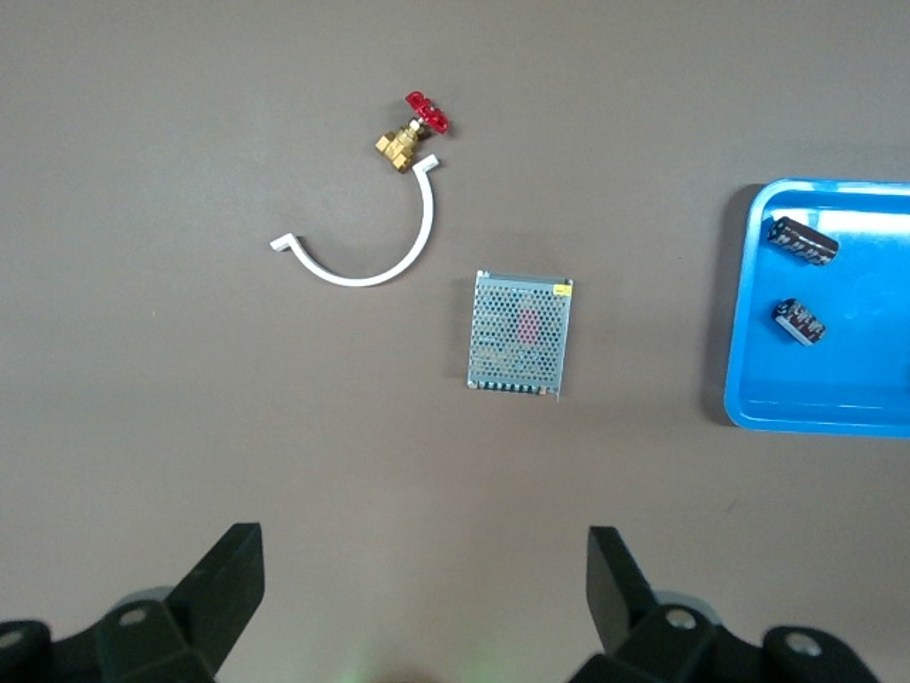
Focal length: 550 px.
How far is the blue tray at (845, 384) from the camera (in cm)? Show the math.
True size ~ 26.2 cm
Edge pixels: (816, 432), (828, 181)
Size in the image = sqrt((828 - 816)**2 + (432 - 181)**2) = 251 px
Depth = focal length * true size / size in the image = 550 * 26.2 / 251 = 57.4 cm
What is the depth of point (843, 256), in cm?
58.8
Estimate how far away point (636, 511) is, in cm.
64.8
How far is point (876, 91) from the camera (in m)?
0.561
